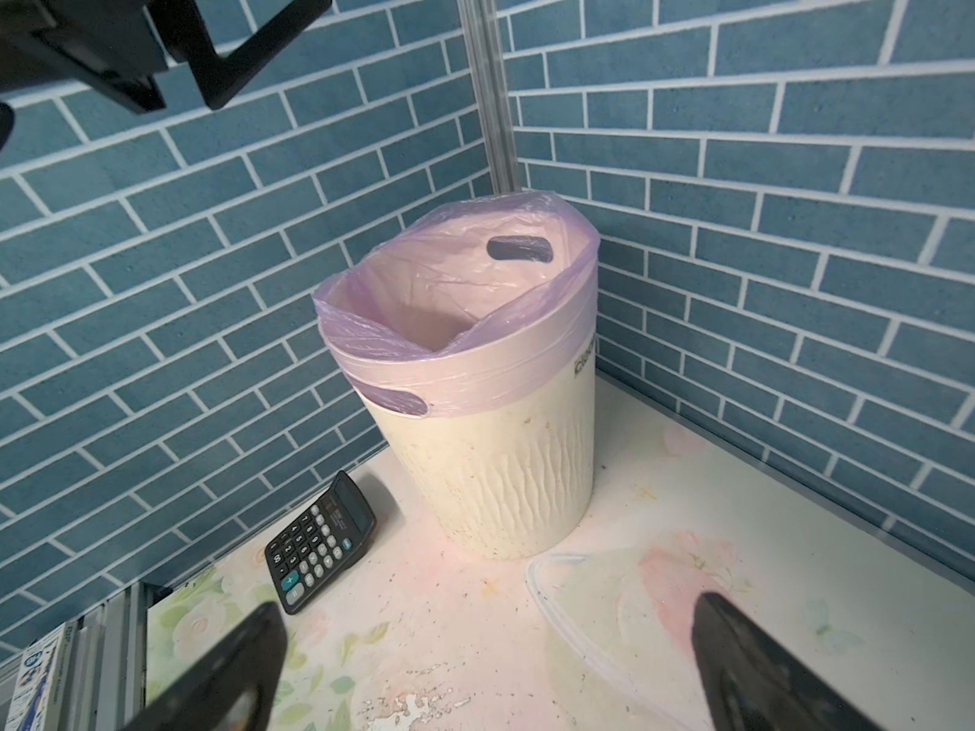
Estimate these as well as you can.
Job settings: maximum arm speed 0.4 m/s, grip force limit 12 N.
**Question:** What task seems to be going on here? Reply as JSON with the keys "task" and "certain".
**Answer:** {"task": "possibly picking up the calculator or putting something in the bin", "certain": false}

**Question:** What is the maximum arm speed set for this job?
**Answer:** The maximum arm speed is 0.4 m/s.

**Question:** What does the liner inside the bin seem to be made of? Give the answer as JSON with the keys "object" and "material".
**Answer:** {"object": "bin liner", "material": "thin plastic"}

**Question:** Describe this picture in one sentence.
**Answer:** A pale bin with a thin purple liner stands on a worn, floral-patterned surface beside a dark calculator, in a corner with blue brick-patterned walls, with dark gripper parts at the edges of the view.

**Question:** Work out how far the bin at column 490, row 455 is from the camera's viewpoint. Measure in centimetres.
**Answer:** around 36.1 centimeters

